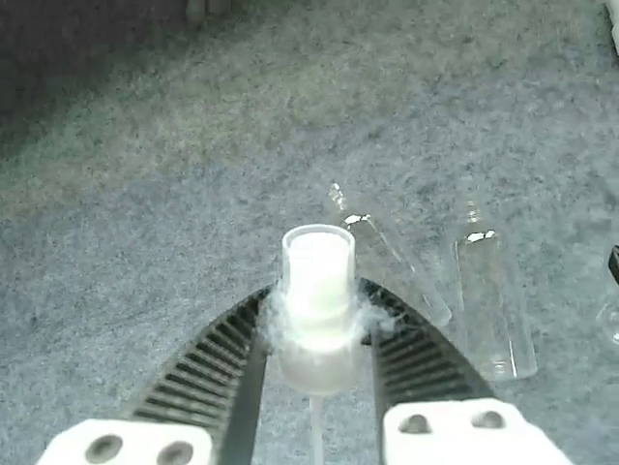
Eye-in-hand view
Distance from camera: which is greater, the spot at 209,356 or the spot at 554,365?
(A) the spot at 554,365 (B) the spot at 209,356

A

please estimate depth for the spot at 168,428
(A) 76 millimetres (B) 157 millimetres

A

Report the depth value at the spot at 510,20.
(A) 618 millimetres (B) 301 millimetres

B

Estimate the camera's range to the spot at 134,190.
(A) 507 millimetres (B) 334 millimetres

B

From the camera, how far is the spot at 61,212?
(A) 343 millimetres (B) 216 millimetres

A

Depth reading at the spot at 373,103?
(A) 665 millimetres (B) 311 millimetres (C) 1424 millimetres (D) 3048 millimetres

B

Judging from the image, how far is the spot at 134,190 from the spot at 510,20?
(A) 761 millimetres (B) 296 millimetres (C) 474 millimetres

B

